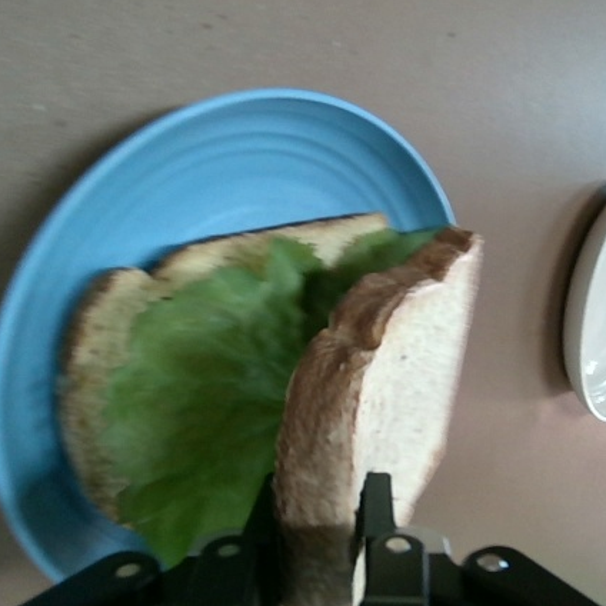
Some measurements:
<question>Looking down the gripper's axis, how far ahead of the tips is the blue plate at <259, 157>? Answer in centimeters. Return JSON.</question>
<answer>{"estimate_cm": 4.6}</answer>
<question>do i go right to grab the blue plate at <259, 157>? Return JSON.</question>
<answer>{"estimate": false}</answer>
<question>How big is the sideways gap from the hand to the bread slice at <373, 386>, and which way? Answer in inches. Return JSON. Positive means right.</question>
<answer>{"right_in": 0.5}</answer>
